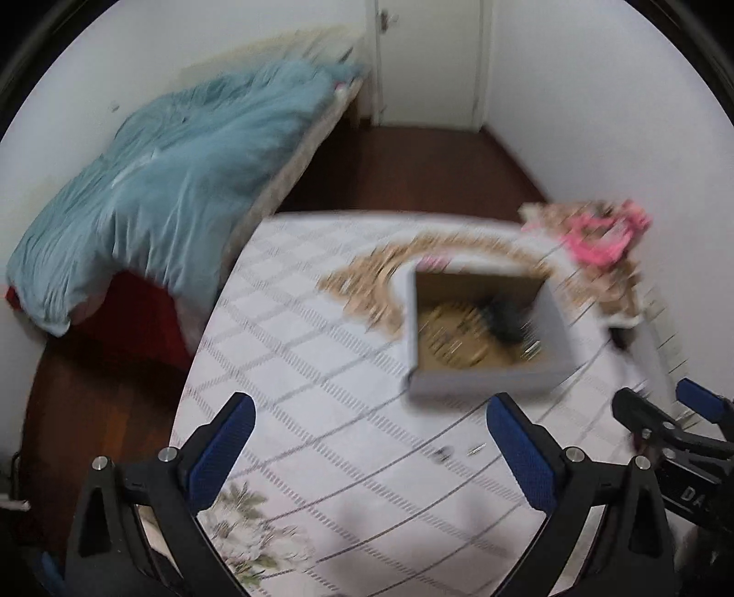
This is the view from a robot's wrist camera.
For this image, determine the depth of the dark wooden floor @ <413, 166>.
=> 1507 mm
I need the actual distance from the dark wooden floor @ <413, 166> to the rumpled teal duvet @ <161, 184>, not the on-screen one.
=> 1488 mm
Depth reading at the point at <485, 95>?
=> 1658 mm
